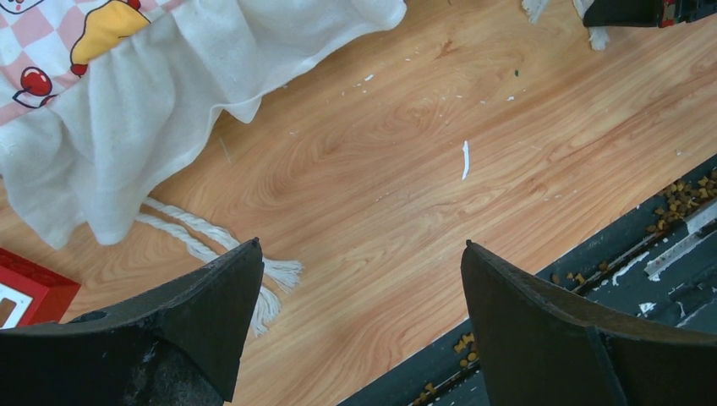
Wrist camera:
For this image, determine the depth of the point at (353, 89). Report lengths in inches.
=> 12.0 inches, roughly.
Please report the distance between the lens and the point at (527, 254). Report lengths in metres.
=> It's about 0.301 metres away.
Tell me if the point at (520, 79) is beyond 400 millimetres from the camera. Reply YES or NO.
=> NO
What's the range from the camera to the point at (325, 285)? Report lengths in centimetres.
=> Roughly 28.1 centimetres.
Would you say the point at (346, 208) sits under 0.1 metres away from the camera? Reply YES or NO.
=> NO
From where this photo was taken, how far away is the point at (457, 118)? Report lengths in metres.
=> That's 0.312 metres.
